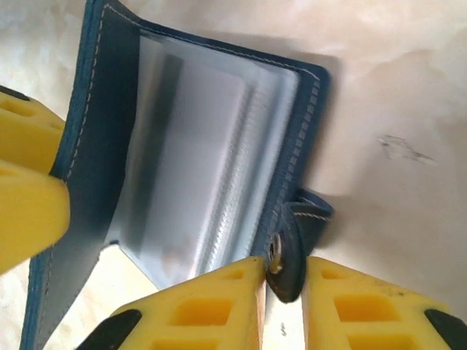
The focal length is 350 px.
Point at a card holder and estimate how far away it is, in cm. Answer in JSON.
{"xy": [190, 129], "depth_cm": 14.3}
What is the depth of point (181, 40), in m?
0.145
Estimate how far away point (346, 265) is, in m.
0.115
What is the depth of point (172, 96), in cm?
14.7
